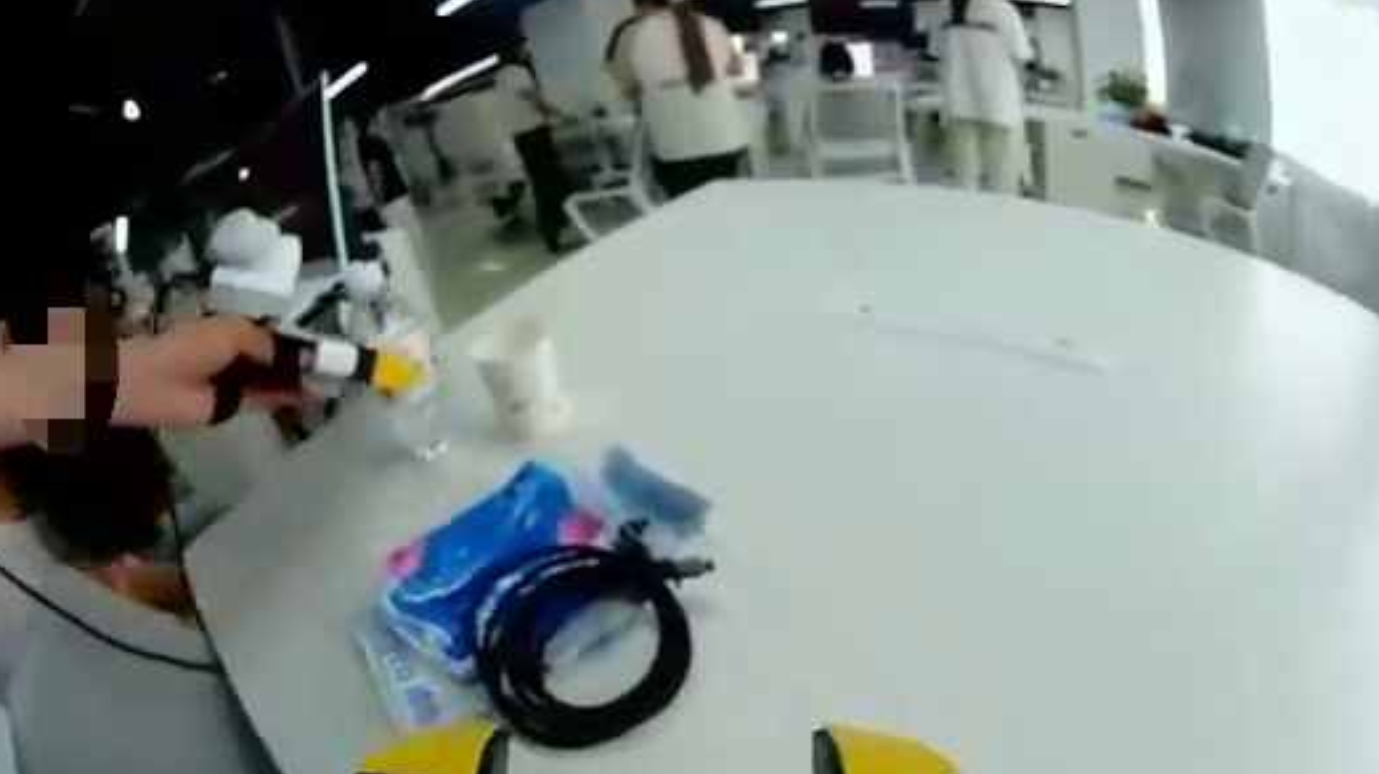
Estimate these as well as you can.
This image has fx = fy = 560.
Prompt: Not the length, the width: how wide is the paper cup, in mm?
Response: 53

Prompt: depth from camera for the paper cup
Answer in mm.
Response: 425

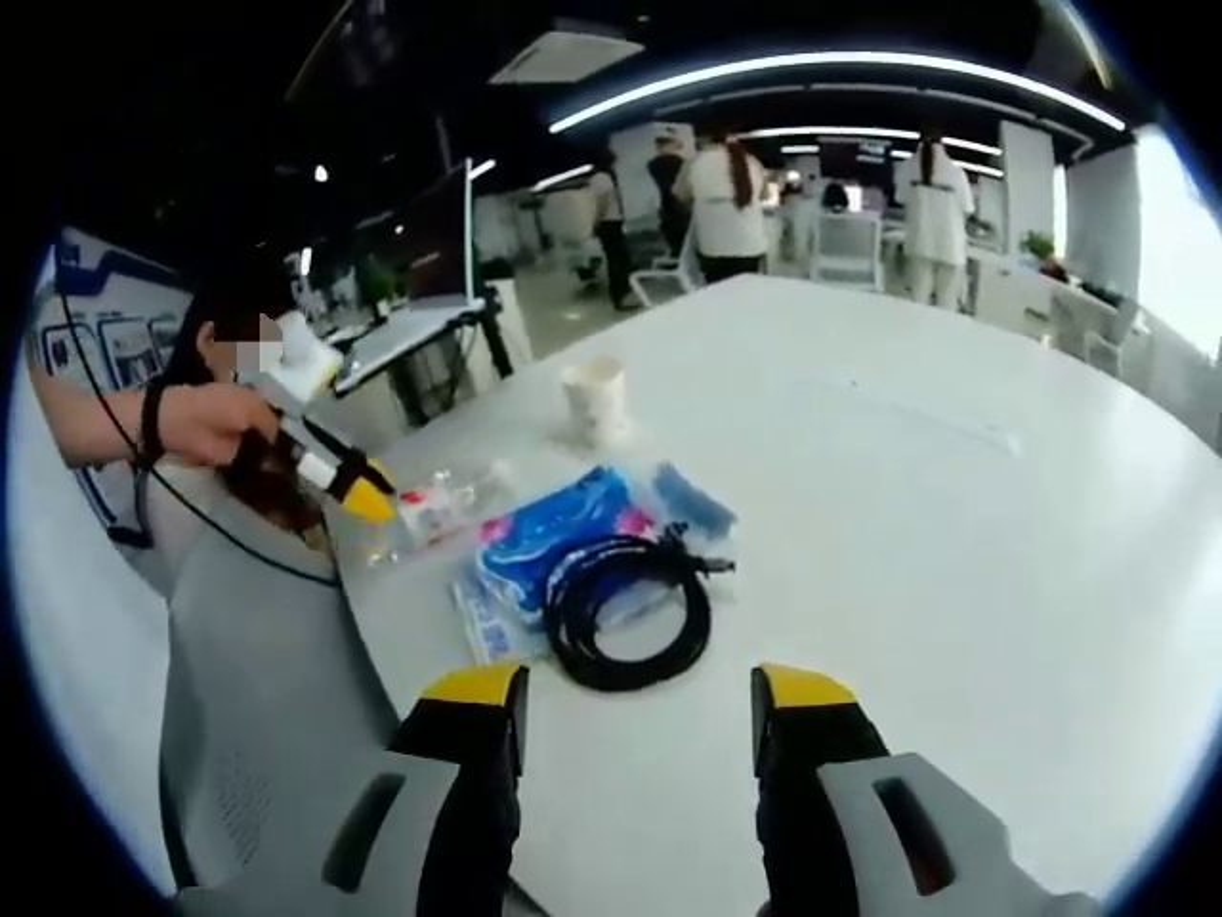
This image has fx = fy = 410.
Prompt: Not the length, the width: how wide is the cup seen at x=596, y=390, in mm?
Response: 59

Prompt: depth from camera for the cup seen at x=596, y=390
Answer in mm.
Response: 389

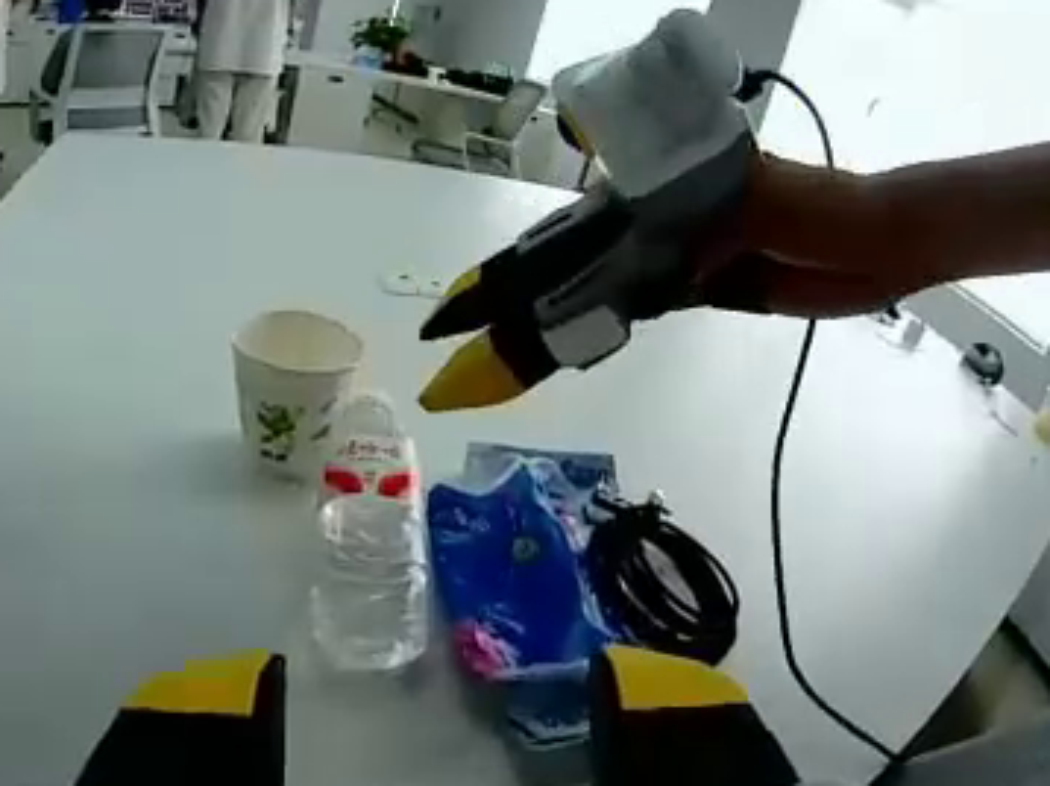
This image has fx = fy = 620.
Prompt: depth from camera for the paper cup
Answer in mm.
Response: 327

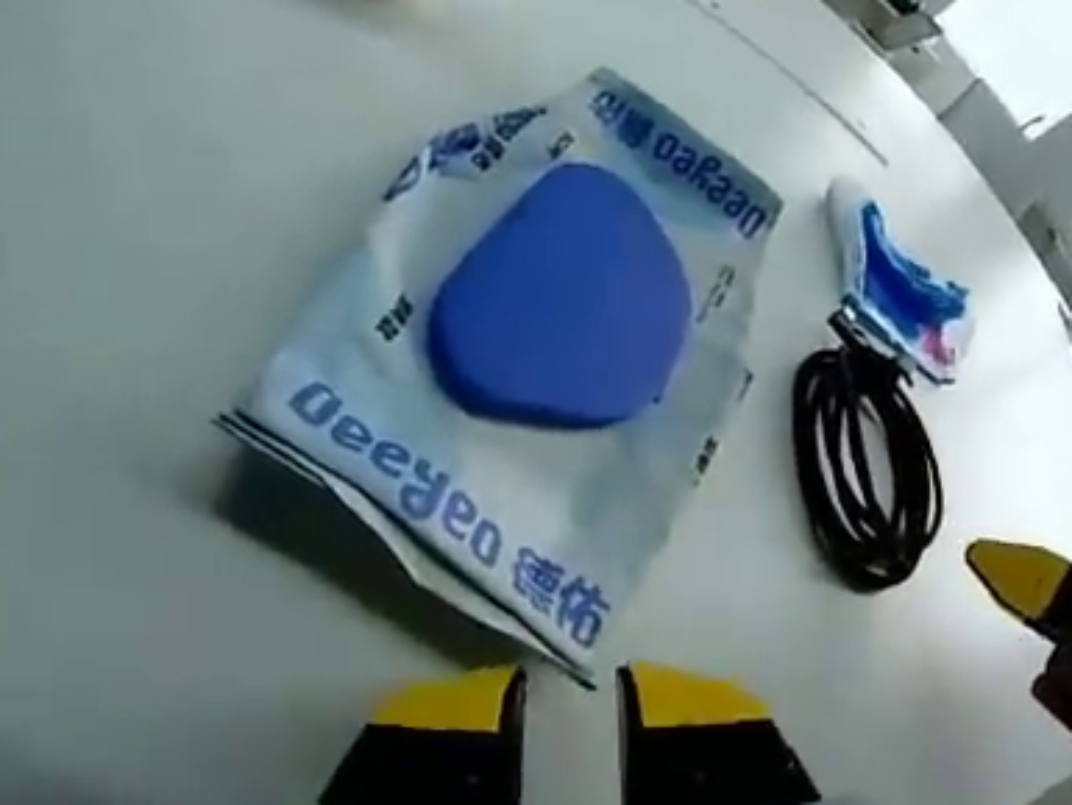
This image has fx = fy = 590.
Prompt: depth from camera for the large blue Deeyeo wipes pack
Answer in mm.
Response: 143

